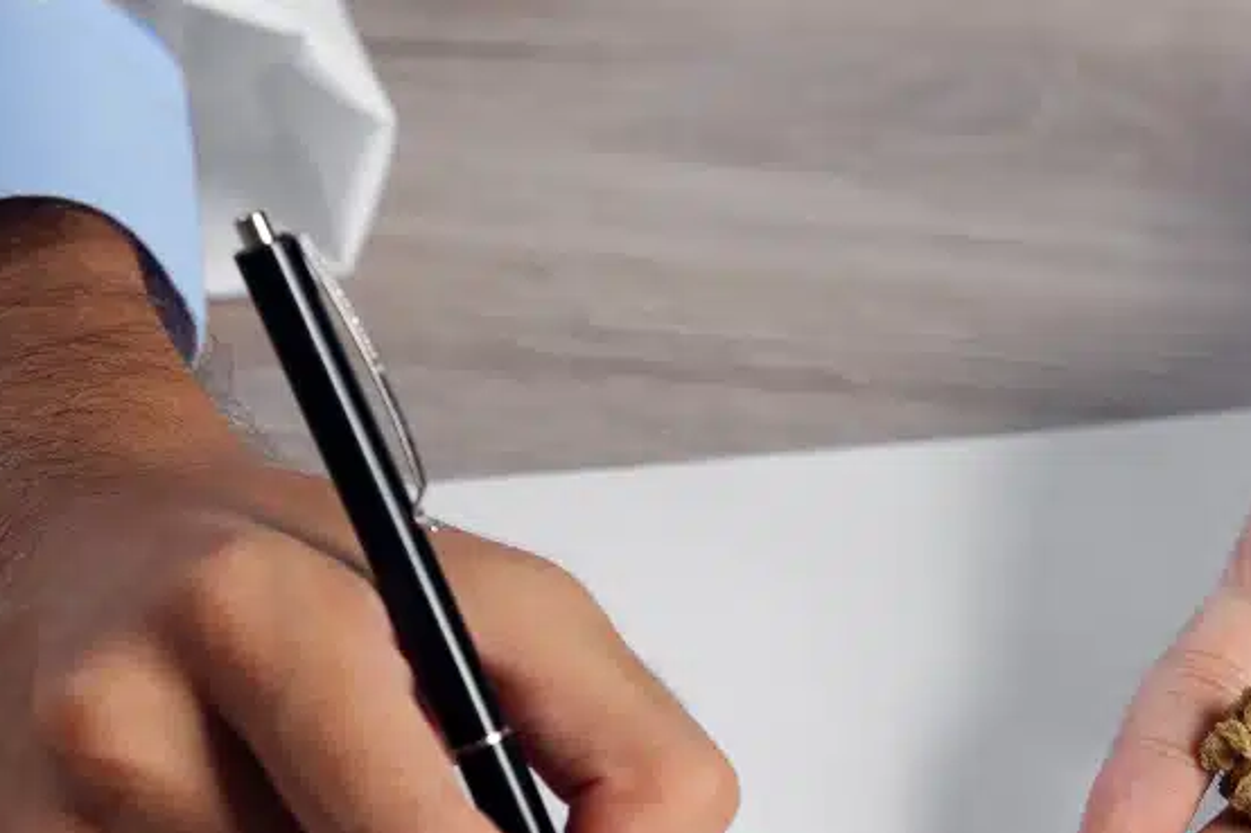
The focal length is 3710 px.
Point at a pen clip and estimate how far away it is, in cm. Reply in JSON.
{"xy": [378, 382], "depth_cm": 51.5}
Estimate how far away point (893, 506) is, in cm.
68.3
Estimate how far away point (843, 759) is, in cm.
60.7
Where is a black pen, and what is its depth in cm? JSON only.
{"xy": [405, 558], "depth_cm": 49.4}
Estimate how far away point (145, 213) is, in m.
0.679
